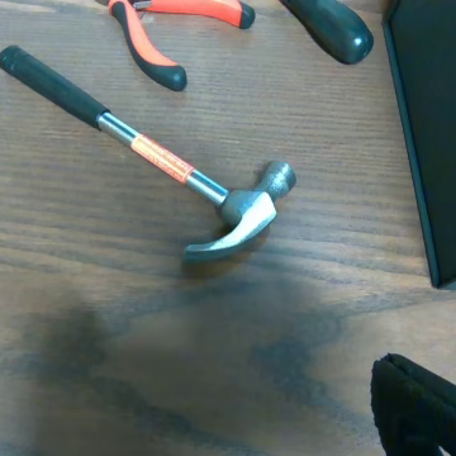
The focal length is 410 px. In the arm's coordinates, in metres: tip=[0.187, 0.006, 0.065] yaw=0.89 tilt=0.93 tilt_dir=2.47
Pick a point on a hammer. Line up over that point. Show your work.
Hammer: pixel (245, 207)
Going straight down, the gripper lands at: (176, 401)
Error right in the image: about 0.030 m
Error up in the image: about 0.079 m
Image right, in the arm's axes = (cos(yaw), sin(yaw)) = (cos(0.89), sin(0.89)) = (0.629, 0.777)
Image up, in the arm's axes = (-sin(yaw), cos(yaw)) = (-0.777, 0.629)
Move = error right * image right + error up * image up = 0.030 * (0.629, 0.777) + 0.079 * (-0.777, 0.629) = (-0.043, 0.073) m
Target = tip + move = (0.187, 0.006) + (-0.043, 0.073) = (0.144, 0.079) m
Distance to move = sqrt((-0.043)^2 + 0.073^2) = 0.085 m
Lined up to begin with (within 0.02 m)? 0.085 >= 0.02, so no
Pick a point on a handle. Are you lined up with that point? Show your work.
Handle: pixel (19, 63)
Going straight down, the gripper lands at: (176, 401)
Error right in the image: about -0.091 m
Error up in the image: about 0.176 m
Image right, in the arm's axes = (cos(yaw), sin(yaw)) = (cos(0.89), sin(0.89)) = (0.629, 0.777)
Image up, in the arm's axes = (-sin(yaw), cos(yaw)) = (-0.777, 0.629)
Move = error right * image right + error up * image up = -0.091 * (0.629, 0.777) + 0.176 * (-0.777, 0.629) = (-0.194, 0.040) m
Target = tip + move = (0.187, 0.006) + (-0.194, 0.040) = (-0.007, 0.046) m
Distance to move = sqrt((-0.194)^2 + 0.040^2) = 0.198 m
Lined up (within 0.02 m)? 0.198 >= 0.02, so no
